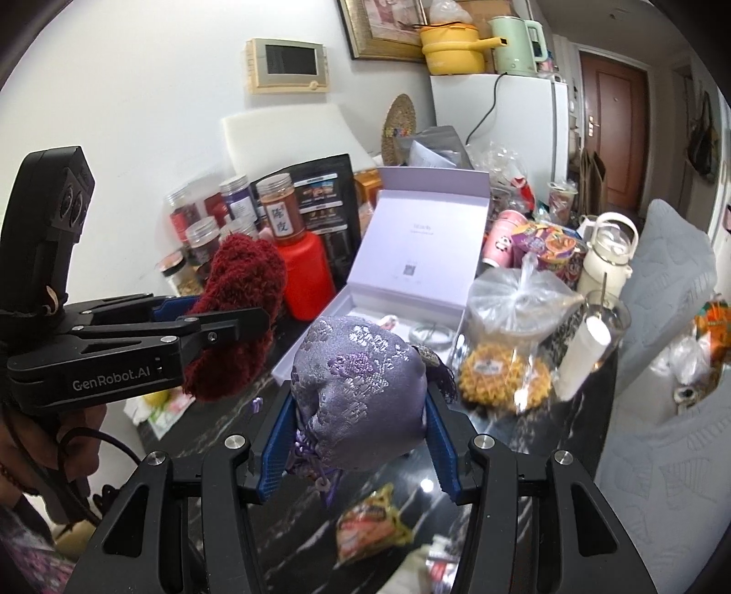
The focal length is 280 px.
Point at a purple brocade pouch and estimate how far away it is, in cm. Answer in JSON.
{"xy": [361, 393], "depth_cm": 9.0}
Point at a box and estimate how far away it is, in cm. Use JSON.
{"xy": [411, 256], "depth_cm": 47.6}
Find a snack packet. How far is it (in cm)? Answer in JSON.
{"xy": [370, 526], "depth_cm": 22.6}
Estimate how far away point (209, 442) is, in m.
0.372
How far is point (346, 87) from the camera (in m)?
0.621
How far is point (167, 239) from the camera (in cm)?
45.5
